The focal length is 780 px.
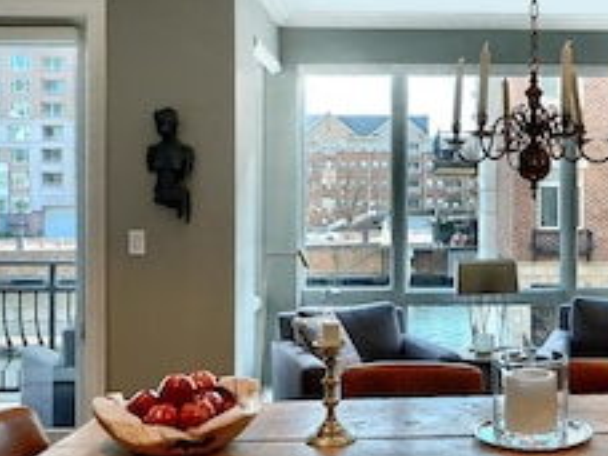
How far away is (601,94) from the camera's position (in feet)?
17.6

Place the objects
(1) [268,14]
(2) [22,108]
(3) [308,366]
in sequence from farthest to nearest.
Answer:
(1) [268,14] > (2) [22,108] > (3) [308,366]

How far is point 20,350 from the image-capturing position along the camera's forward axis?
4.34m

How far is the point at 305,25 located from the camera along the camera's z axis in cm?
545

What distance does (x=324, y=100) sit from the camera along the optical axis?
560cm

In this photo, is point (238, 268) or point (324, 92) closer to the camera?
point (238, 268)

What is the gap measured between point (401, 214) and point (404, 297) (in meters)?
0.59

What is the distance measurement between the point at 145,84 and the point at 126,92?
0.33ft

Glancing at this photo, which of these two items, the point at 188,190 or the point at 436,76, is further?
the point at 436,76

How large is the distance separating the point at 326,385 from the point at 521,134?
1.03m

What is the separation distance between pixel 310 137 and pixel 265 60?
2.70 ft

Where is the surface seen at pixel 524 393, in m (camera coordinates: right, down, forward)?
(0.58, 0.43, 1.98)

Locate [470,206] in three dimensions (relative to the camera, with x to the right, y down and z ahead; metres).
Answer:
(1.22, -0.16, 5.50)

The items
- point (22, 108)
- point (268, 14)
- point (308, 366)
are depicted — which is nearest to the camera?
point (308, 366)

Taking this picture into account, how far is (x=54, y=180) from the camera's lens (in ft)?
14.0

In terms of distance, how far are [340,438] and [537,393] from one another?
1.78ft

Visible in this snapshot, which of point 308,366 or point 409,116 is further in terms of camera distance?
point 409,116

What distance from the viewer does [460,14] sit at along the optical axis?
522 centimetres

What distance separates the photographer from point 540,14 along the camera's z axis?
16.7ft

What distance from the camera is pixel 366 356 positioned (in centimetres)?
465

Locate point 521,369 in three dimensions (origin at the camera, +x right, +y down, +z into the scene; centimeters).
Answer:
(58, 37, 201)

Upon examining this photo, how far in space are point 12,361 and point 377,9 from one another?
3.04 meters

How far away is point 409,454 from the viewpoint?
1.99 metres
